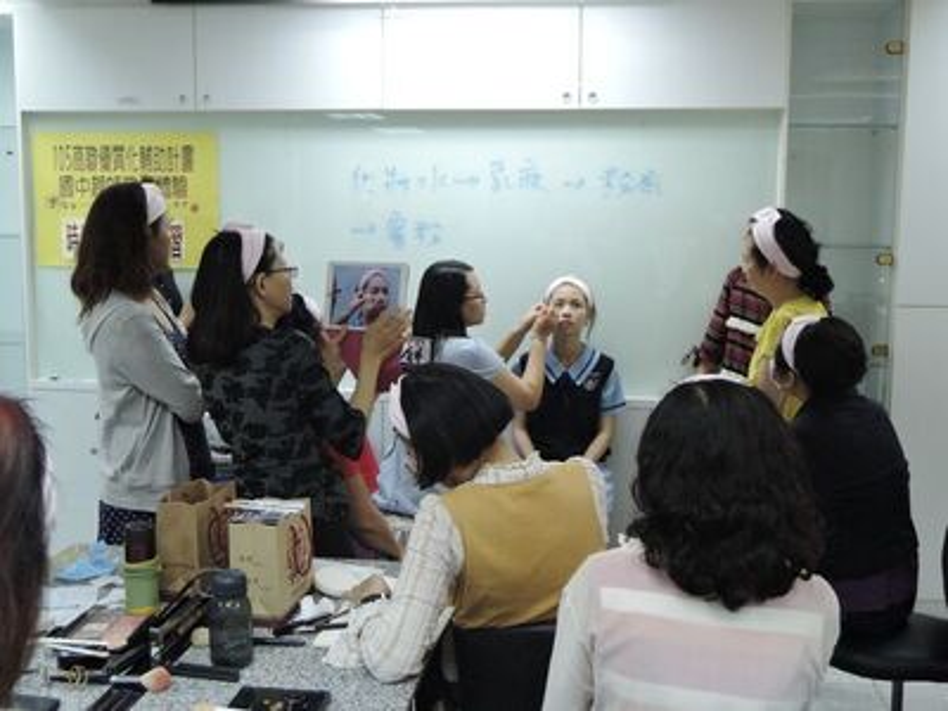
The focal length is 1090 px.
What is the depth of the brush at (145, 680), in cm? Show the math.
Edge pixels: (65, 679), (172, 679)
Actual size across the line of sight ≈ 16.9 cm
Size in pixels = 172 − 65 = 107 px
Depth = focal length × actual size ÷ size in pixels = 1090 × 16.9 ÷ 107 = 172.2 cm
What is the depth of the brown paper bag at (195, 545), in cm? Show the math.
Edge pixels: (184, 483), (179, 590)
Actual size across the line of sight ≈ 21.2 cm
Size in pixels = √((184 − 179)² + (590 − 483)²) = 107 px
Depth = focal length × actual size ÷ size in pixels = 1090 × 21.2 ÷ 107 = 216.0 cm
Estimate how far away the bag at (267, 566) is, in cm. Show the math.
Edge pixels: (269, 499), (269, 624)
Actual size across the line of sight ≈ 23.8 cm
Size in pixels = 624 − 499 = 125 px
Depth = focal length × actual size ÷ size in pixels = 1090 × 23.8 ÷ 125 = 207.5 cm
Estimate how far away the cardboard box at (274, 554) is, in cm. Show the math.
Edge pixels: (270, 499), (271, 625)
Actual size across the line of sight ≈ 24.0 cm
Size in pixels = √((271 − 270)² + (625 − 499)²) = 126 px
Depth = focal length × actual size ÷ size in pixels = 1090 × 24.0 ÷ 126 = 207.6 cm
